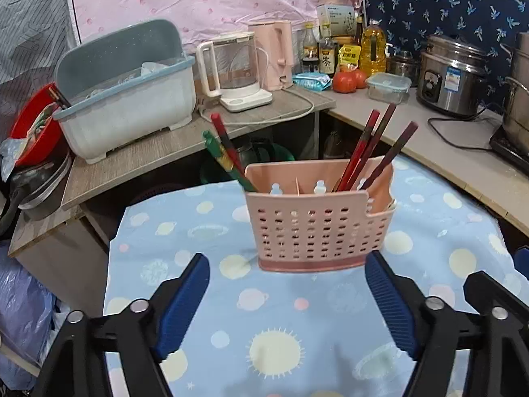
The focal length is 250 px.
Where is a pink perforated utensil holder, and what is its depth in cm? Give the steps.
Position in the image: (308, 231)
Opposite edges: (250, 219), (393, 211)
Apparent span = sqrt((393 - 250)^2 + (219 - 211)^2) = 143 px
Physical span: about 17.7 cm
Distance from the camera = focal length * physical span / apparent span = 250 * 17.7 / 143 = 30.9 cm
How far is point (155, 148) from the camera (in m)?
0.552
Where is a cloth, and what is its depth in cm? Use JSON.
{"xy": [335, 381], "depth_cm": 21.7}
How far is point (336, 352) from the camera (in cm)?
24.8
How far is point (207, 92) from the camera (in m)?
0.674
